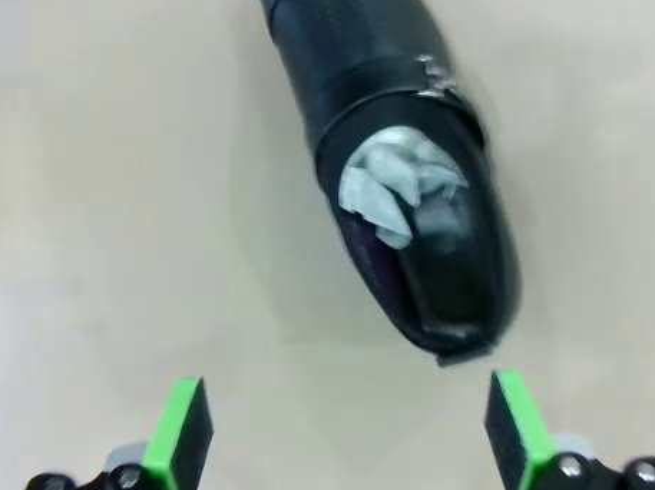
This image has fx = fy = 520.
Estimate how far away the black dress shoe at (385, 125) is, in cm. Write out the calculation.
Real size: about 7.3 cm
Opposite edges: (311, 150), (467, 99)
Size in the image = sqrt((467 - 311)^2 + (150 - 99)^2) = 164 px
Depth = focal length * real size / size in the image = 520 * 7.3 / 164 = 23.1 cm
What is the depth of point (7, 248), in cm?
38.4
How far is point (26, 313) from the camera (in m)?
0.391
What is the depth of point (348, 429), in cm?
34.1
